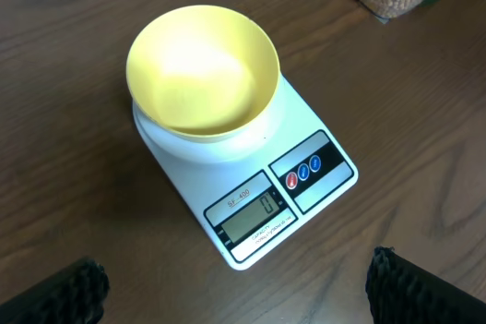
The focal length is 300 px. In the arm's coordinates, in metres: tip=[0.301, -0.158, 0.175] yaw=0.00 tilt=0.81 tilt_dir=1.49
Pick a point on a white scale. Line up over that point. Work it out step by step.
White scale: pixel (259, 179)
Spot straight below the gripper: (218, 275)
Gap right in the picture ≈ 0.034 m
Gap up in the picture ≈ 0.083 m
Picture right, in the arm's axes = (cos(yaw), sin(yaw)) = (cos(0.00), sin(0.00)) = (1.000, 0.000)
Picture up, in the arm's axes = (-sin(yaw), cos(yaw)) = (0.000, 1.000)
Move = gap right · picture right + gap up · picture up = 0.034 · (1.000, 0.000) + 0.083 · (0.000, 1.000) = (0.034, 0.083) m
Target = tip + move = (0.301, -0.158) + (0.034, 0.083) = (0.335, -0.075) m
Length of the move = √(0.034² + 0.083²) = 0.090 m
Lined up to begin with (within 0.02 m)? 0.090 ≥ 0.02, so no
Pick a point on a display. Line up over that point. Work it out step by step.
Display: pixel (255, 212)
Spot straight below the gripper: (218, 275)
Gap right in the picture ≈ 0.031 m
Gap up in the picture ≈ 0.053 m
Picture right, in the arm's axes = (cos(yaw), sin(yaw)) = (cos(0.00), sin(0.00)) = (1.000, 0.000)
Picture up, in the arm's axes = (-sin(yaw), cos(yaw)) = (0.000, 1.000)
Move = gap right · picture right + gap up · picture up = 0.031 · (1.000, 0.000) + 0.053 · (0.000, 1.000) = (0.031, 0.053) m
Target = tip + move = (0.301, -0.158) + (0.031, 0.053) = (0.332, -0.105) m
Length of the move = √(0.031² + 0.053²) = 0.061 m
Lined up to begin with (within 0.02 m)? 0.061 ≥ 0.02, so no
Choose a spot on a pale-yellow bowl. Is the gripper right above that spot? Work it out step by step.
Pale-yellow bowl: pixel (202, 68)
Spot straight below the gripper: (218, 275)
Gap right in the picture ≈ -0.021 m
Gap up in the picture ≈ 0.181 m
Picture right, in the arm's axes = (cos(yaw), sin(yaw)) = (cos(0.00), sin(0.00)) = (1.000, 0.000)
Picture up, in the arm's axes = (-sin(yaw), cos(yaw)) = (0.000, 1.000)
Move = gap right · picture right + gap up · picture up = -0.021 · (1.000, 0.000) + 0.181 · (0.000, 1.000) = (-0.021, 0.181) m
Target = tip + move = (0.301, -0.158) + (-0.021, 0.181) = (0.280, 0.023) m
Length of the move = √((-0.021)² + 0.181²) = 0.182 m
Lined up (within 0.02 m)? 0.182 ≥ 0.02, so no
